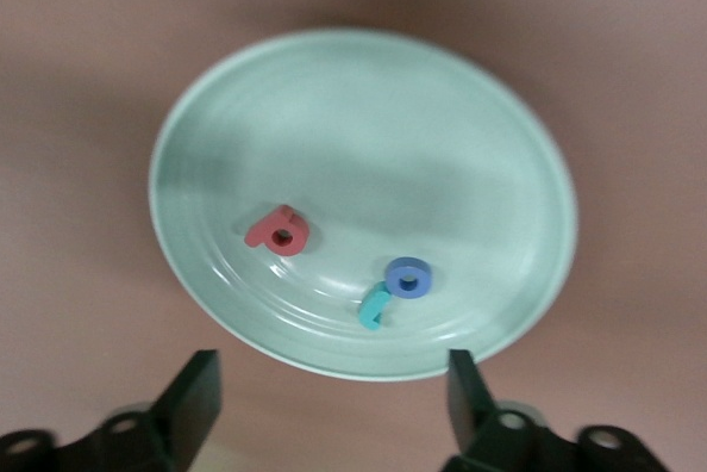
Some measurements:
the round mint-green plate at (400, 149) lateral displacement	Right: 2.8 cm
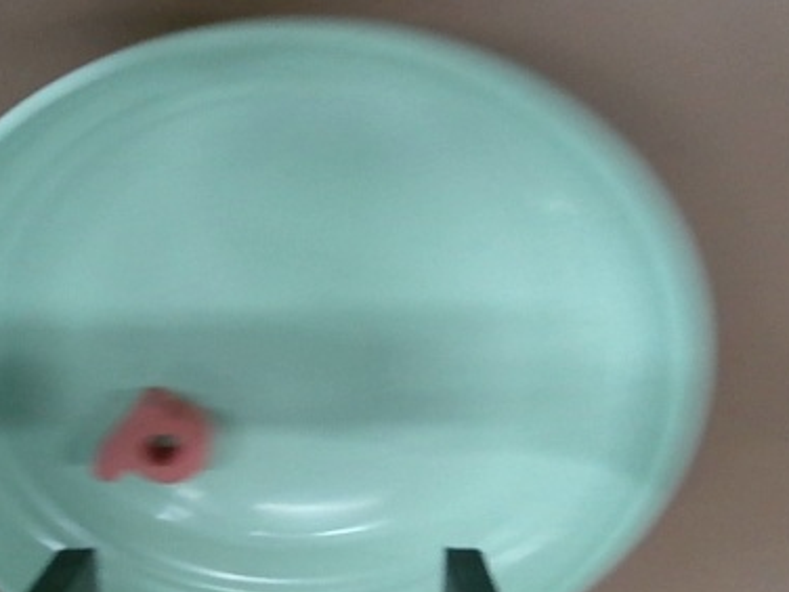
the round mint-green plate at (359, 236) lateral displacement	Right: 2.0 cm
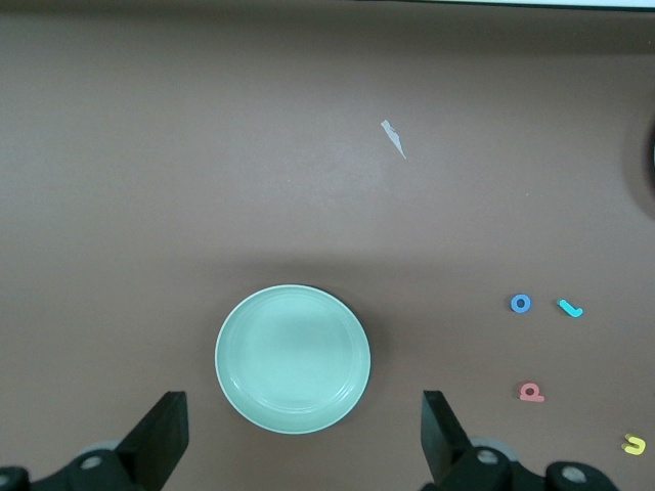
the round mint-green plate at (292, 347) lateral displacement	Left: 4.1 cm
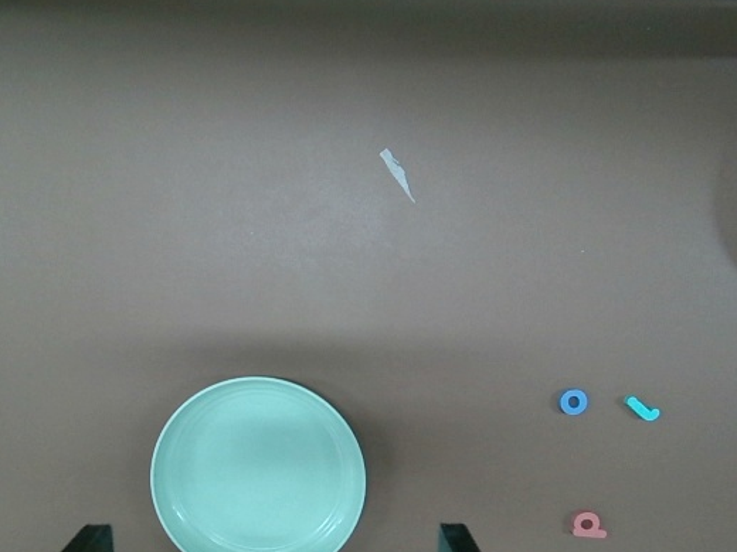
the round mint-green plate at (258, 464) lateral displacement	Left: 4.1 cm
